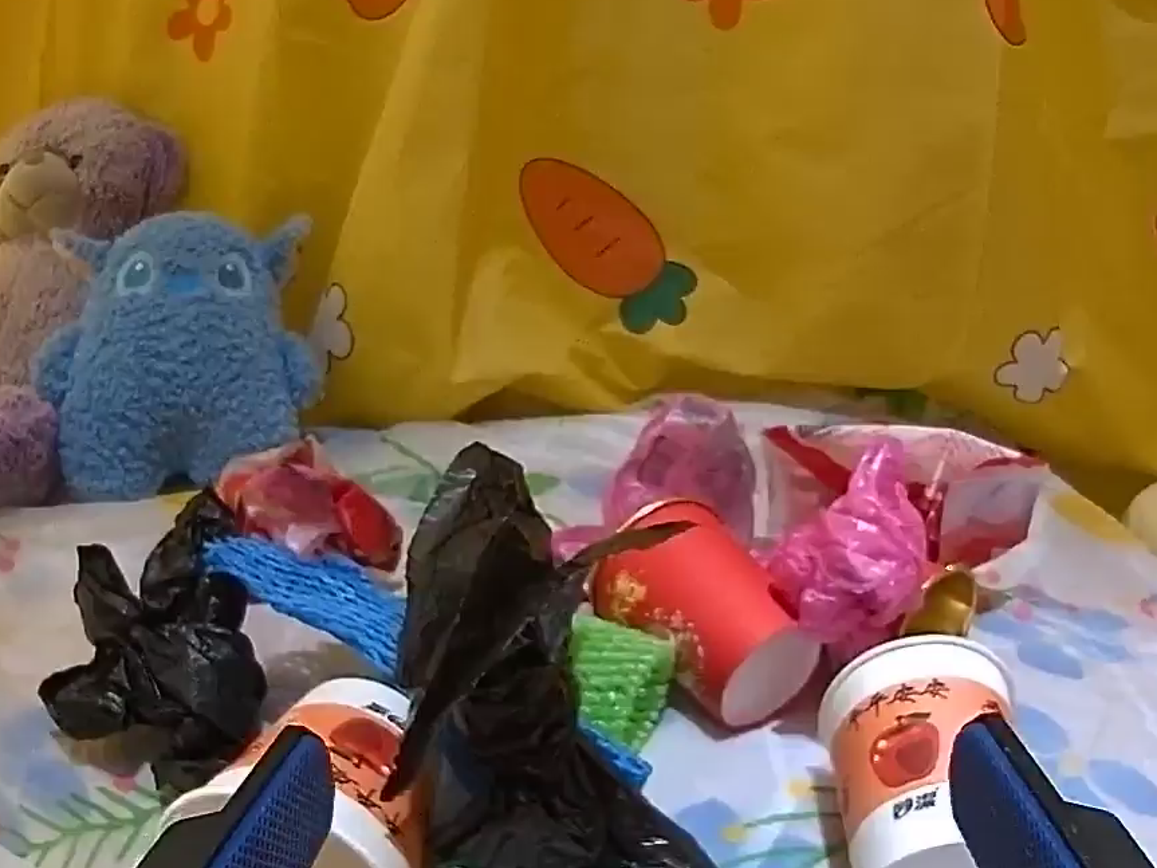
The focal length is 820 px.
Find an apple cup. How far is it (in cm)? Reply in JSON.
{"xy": [894, 714], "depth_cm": 23.7}
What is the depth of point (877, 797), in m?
0.22
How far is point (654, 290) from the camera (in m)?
0.61
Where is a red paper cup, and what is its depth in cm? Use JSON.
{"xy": [746, 660], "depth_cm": 29.1}
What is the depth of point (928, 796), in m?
0.21
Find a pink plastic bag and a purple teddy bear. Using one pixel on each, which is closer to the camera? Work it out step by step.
Pink plastic bag: pixel (850, 569), depth ≈ 27.4 cm
Purple teddy bear: pixel (90, 169), depth ≈ 47.8 cm
Comparison: 27.4 < 47.8
Closer: pink plastic bag
